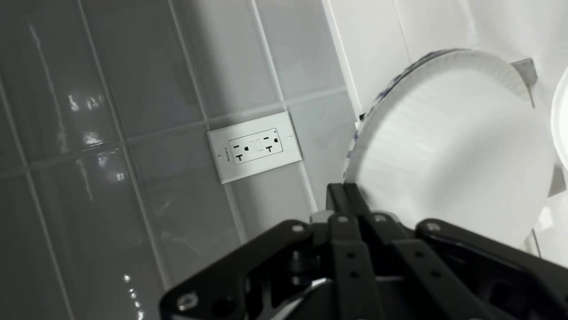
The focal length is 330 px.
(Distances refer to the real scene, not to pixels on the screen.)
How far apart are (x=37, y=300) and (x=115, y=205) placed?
0.132m

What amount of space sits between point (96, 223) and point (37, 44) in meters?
0.220

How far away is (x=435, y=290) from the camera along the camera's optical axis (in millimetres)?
81

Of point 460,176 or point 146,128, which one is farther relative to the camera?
point 146,128

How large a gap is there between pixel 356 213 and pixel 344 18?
399mm

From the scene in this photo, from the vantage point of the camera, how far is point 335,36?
46.6 cm

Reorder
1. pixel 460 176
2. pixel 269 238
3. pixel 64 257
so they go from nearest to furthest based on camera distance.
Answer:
pixel 269 238 → pixel 460 176 → pixel 64 257

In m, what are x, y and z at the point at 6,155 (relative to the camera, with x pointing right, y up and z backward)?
(-0.315, 0.007, -0.368)

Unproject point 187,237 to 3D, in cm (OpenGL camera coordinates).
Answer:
(-12.3, -9.5, -40.9)

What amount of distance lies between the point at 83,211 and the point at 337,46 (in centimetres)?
39.3

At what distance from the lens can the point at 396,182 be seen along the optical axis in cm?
16.7

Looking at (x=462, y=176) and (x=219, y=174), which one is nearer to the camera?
(x=462, y=176)

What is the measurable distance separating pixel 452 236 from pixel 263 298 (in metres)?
0.068

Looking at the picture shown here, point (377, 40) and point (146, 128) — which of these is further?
point (377, 40)

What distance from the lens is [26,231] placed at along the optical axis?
0.368 metres

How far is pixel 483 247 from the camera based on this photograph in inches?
4.23

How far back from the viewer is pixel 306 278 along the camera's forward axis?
124mm

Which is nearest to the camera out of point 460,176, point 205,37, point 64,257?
point 460,176

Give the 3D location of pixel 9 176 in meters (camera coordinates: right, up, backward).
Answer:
(-0.311, -0.016, -0.367)

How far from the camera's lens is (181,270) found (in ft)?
1.331

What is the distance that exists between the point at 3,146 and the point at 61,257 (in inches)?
5.53

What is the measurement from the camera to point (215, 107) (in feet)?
1.397

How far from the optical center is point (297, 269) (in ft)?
0.403
